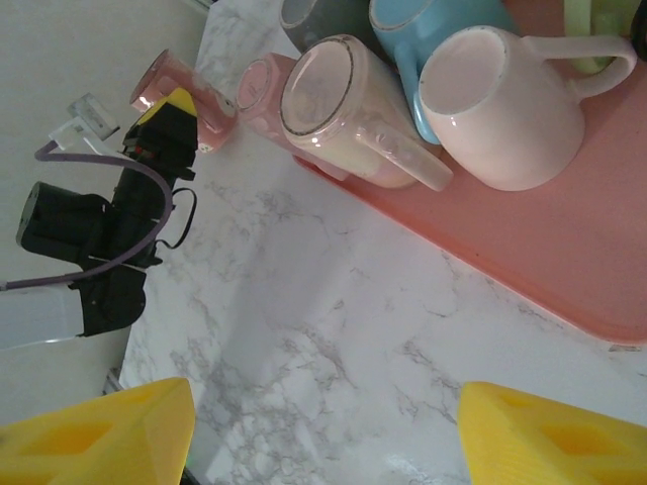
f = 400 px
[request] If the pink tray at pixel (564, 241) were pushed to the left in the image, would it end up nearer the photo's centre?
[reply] Yes
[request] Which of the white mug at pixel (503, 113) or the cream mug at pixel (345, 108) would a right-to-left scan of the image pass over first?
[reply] The white mug
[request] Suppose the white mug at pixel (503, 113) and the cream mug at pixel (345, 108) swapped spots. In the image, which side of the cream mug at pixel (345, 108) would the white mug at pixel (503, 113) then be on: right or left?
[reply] Left
